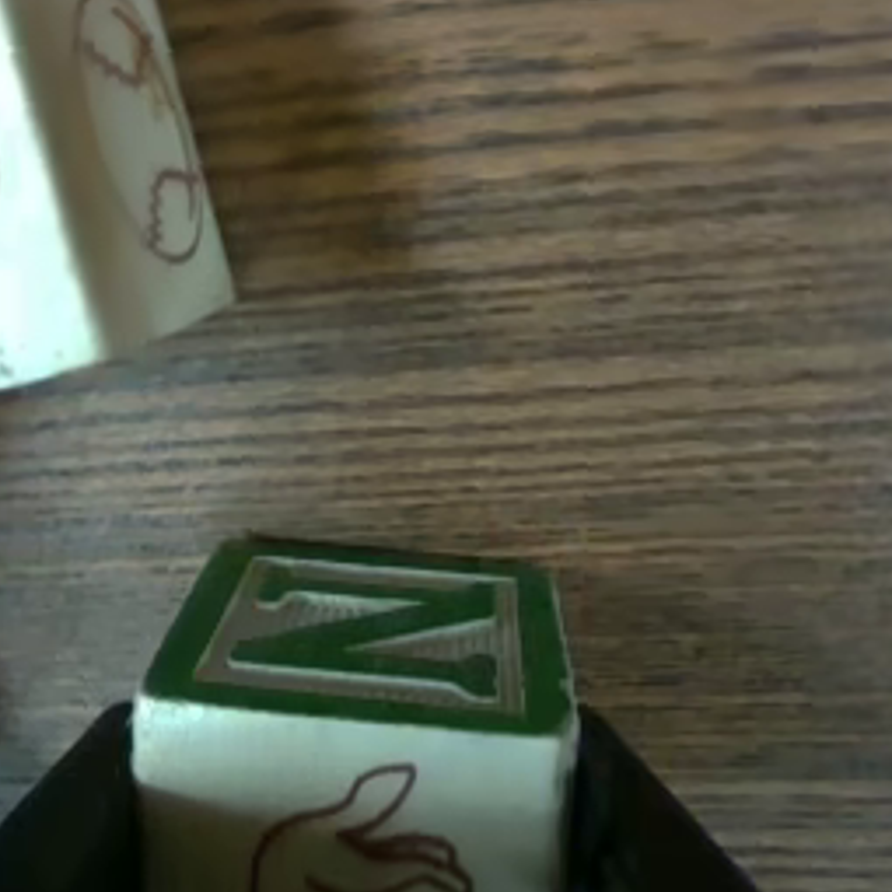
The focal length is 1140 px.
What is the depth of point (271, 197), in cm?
9.8
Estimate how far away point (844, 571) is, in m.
0.096
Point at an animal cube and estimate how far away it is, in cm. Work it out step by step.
Location: (351, 718)
Opposite edges: (134, 757), (571, 757)
Span in pixels = 571 - 134 = 437 px
Real span: about 3.0 cm
Distance = focal length * real span / span in pixels = 1140 * 3.0 / 437 = 7.8 cm
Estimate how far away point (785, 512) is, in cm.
9.6
